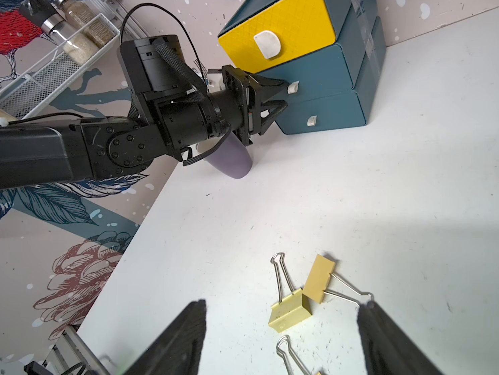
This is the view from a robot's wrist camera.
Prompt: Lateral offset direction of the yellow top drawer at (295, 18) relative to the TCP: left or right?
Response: Looks like right.

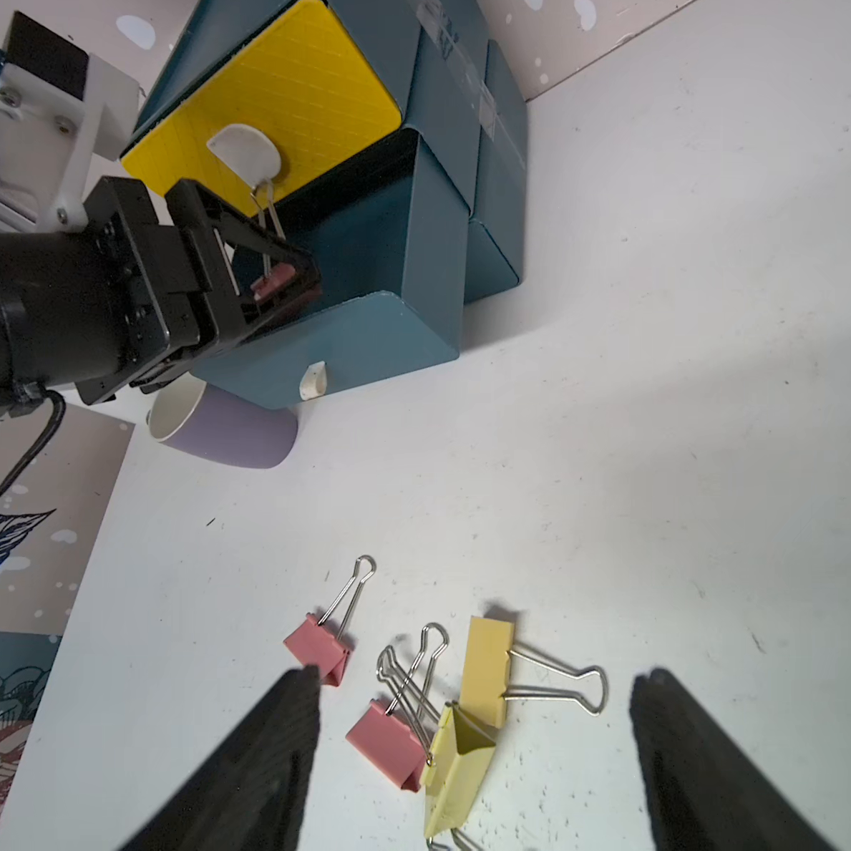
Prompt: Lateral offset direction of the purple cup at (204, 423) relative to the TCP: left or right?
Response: Looks like left.

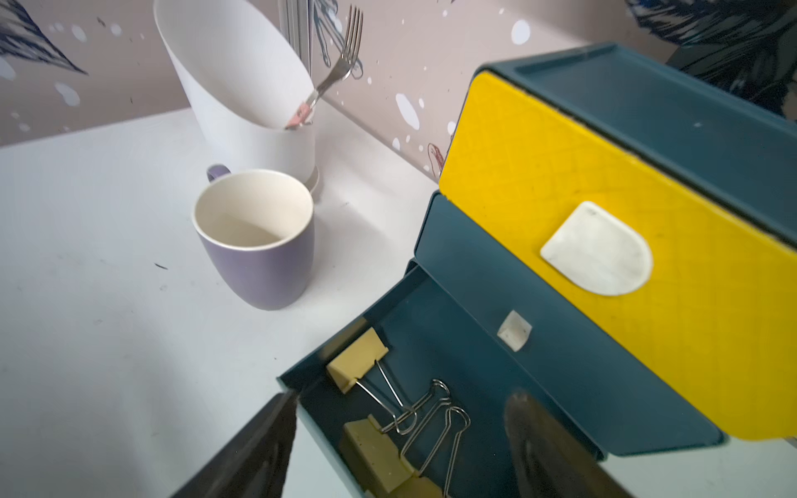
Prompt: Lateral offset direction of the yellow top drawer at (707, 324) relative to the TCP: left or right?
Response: Looks like right.

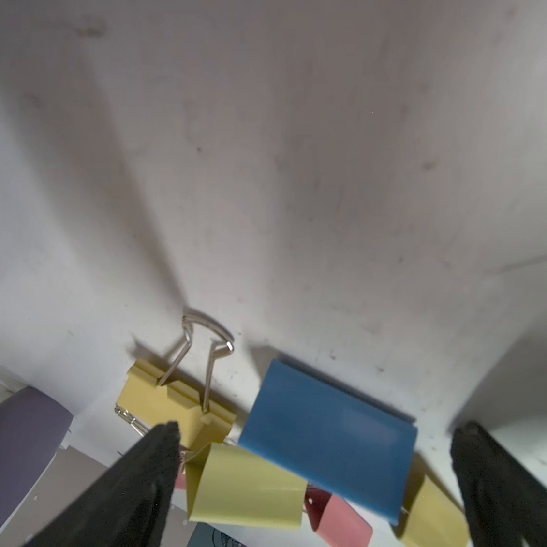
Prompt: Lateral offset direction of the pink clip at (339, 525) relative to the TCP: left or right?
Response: Looks like right.

